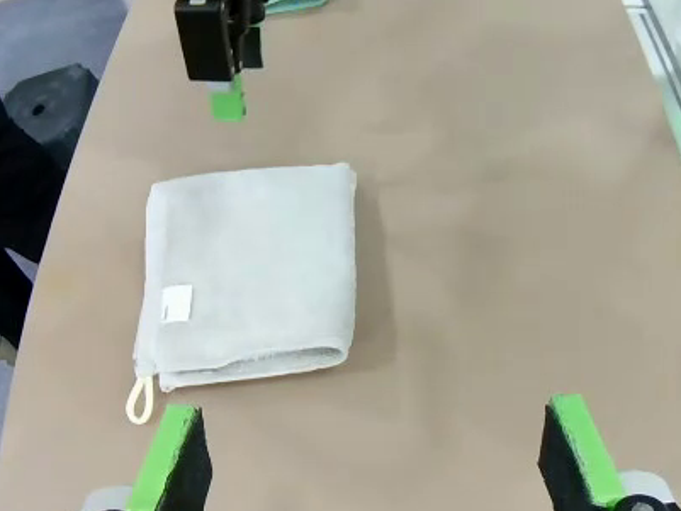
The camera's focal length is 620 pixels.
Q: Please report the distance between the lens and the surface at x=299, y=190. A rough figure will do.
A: 53 cm.
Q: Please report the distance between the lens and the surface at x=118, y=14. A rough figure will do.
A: 217 cm.
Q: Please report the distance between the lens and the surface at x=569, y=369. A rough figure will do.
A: 42 cm.
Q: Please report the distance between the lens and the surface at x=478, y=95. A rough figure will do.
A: 56 cm.
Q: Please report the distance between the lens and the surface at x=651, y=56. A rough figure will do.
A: 75 cm.
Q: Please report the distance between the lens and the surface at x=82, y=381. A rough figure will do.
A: 48 cm.
